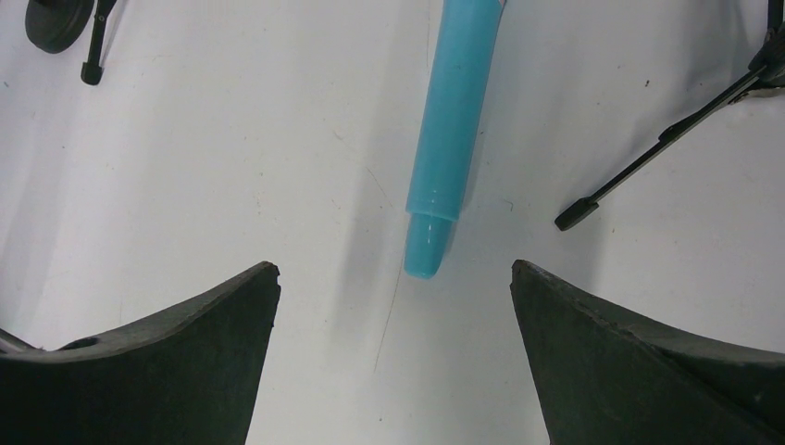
Say whether the tripod stand at (761, 83) is left of the gripper.
Answer: No.
How far should the end effector advance along its axis to be level with the tripod stand at (761, 83)? In cm, please. Leave out the unit.
Answer: 8.3
